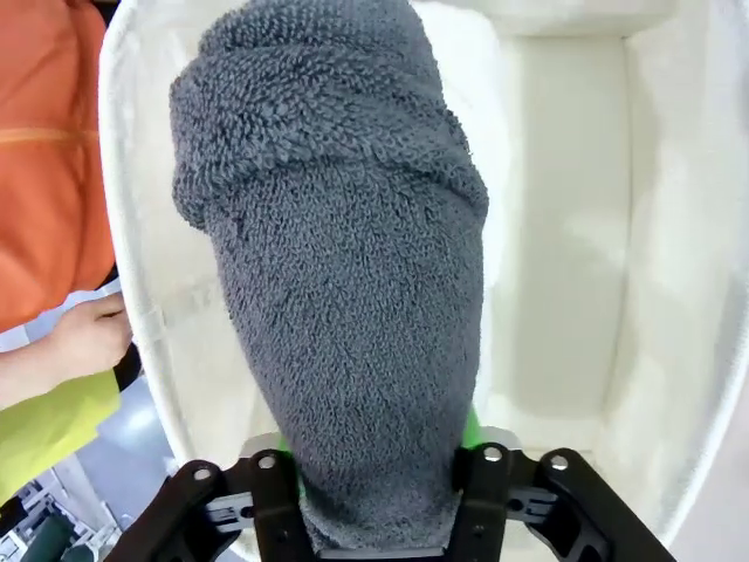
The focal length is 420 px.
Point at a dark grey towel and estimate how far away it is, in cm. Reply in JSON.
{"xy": [329, 180], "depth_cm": 8.0}
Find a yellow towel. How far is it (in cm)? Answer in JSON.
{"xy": [45, 427], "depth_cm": 94.2}
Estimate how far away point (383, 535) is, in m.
0.11
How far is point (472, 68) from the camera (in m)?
0.15
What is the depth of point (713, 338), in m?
0.10
